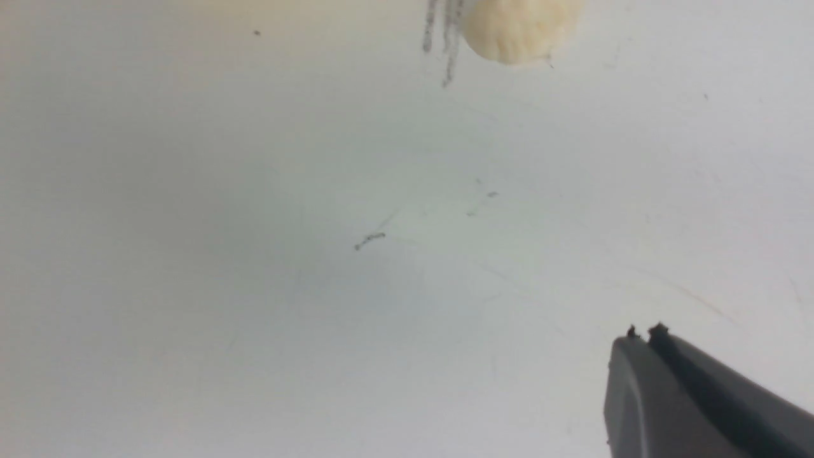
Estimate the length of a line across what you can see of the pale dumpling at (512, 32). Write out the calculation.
Physical span ~ 4.8 cm
Endpoints: (462, 32), (569, 32)
Apparent span = 569 - 462 = 107 px
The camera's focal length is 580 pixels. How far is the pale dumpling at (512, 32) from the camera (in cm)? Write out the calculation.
Distance = focal length * physical span / apparent span = 580 * 4.8 / 107 = 26.0 cm
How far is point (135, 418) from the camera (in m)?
0.283
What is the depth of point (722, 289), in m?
0.219
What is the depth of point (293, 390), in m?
0.261
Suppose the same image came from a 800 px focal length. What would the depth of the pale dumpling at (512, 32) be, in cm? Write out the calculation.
Distance = focal length * physical span / apparent span = 800 * 4.8 / 107 = 35.9 cm
